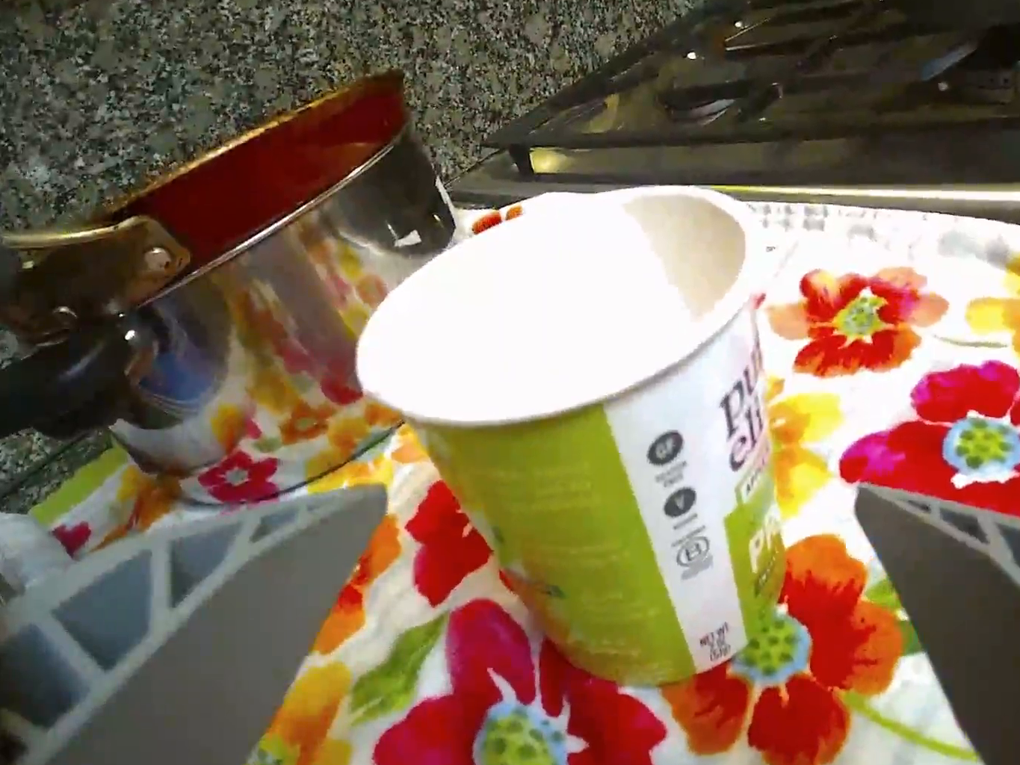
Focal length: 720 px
* **depth at the paper cup at x=608, y=541 (inches):** 5
* **real length of the paper cup at x=608, y=541 (inches):** 4
